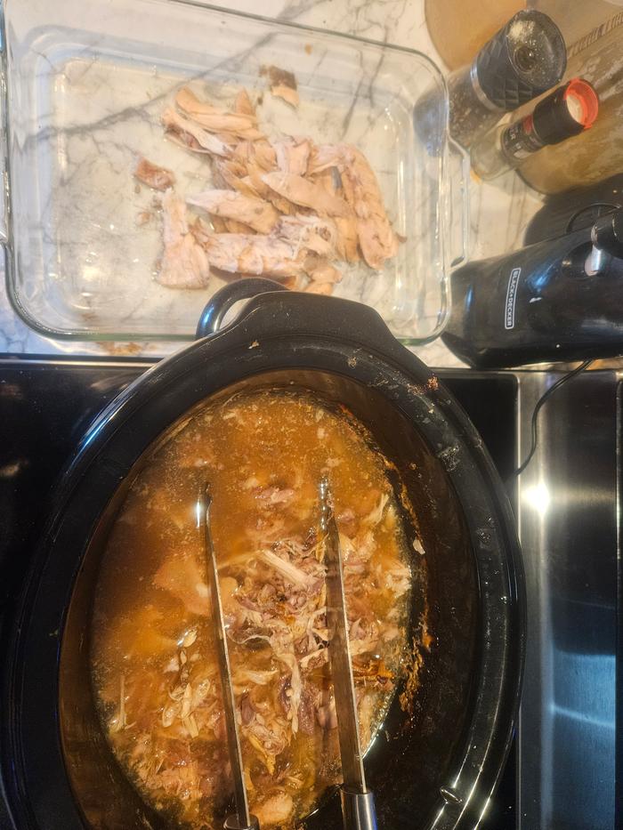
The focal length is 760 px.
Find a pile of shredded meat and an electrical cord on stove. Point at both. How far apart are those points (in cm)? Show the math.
Pile of shredded meat: pixel (266, 200), depth ≈ 54.0 cm
Electrical cord on stove: pixel (538, 409), depth ≈ 55.5 cm
Offset in the image plane ≈ 24.7 cm
Depth offset = 55.5 − 54.0 = 1.5 cm
Straight-line distance = √(offset in the image plane² + depth offset²) = √(24.7² + 1.5²) = 24.7 cm
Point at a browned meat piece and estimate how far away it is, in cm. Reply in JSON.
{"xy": [360, 199], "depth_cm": 56.3}
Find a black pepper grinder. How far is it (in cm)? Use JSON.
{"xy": [505, 74], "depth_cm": 52.8}
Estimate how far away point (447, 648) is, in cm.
48.1
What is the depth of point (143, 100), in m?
0.522
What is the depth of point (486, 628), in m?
0.447
